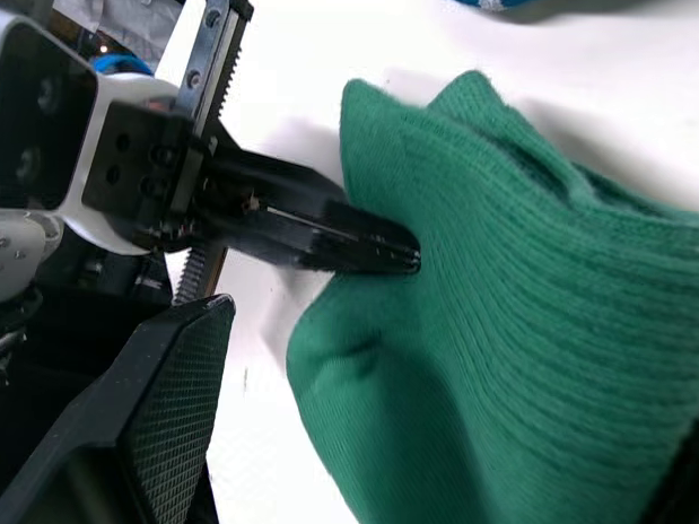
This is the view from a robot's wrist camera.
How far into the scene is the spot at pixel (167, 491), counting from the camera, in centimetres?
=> 6.6
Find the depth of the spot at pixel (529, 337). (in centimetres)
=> 6.6
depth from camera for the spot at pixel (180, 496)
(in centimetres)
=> 7.1
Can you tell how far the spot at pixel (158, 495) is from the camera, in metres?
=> 0.063
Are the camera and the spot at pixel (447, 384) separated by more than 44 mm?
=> Yep.
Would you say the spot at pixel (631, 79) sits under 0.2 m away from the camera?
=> Yep.
